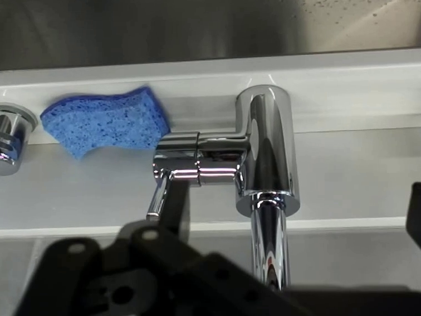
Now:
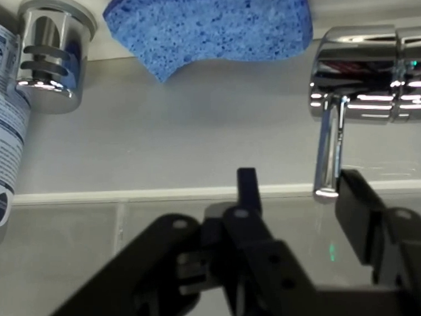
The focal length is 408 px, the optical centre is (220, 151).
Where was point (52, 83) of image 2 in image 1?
[1, 155]
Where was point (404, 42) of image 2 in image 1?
[199, 140]
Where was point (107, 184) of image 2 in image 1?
[30, 225]
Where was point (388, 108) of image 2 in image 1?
[196, 176]
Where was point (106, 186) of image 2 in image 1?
[29, 226]
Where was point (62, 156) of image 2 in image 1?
[1, 206]
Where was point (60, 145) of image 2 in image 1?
[1, 198]
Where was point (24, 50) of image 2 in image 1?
out of view
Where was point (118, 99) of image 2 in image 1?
[47, 169]
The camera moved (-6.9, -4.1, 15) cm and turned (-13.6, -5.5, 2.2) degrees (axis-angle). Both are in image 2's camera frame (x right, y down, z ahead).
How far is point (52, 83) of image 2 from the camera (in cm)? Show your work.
In image 1: (1, 155)
Lens distortion: small
With the camera's turn undone = (1, 155) rotated by (13.6, 5.5, -2.2) degrees = (43, 66)
Disparity in y = 66 - 83 = -17 px
Pixels from centre = 66 - 151 = -85 px
Depth = (focal length * move down - pixels from centre * move ahead) / disparity = (408 * (-4.1) - (-85) * 15) / (-17) = (-1672.8 - (-1275)) / (-17) = -397.8 / (-17) = 23.4 cm
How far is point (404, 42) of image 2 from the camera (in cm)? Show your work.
In image 1: (199, 140)
Lens distortion: small
With the camera's turn undone = (199, 140) rotated by (13.6, 5.5, -2.2) degrees = (236, 41)
Disparity in x = 236 - 404 = -168 px
Pixels from centre = 236 - 220 = 16 px
Depth = (focal length * move right - pixels from centre * move ahead) / disparity = (408 * (-6.9) - 16 * 15) / (-168) = (-2815.2 - 240) / (-168) = -3055.2 / (-168) = 18.2 cm
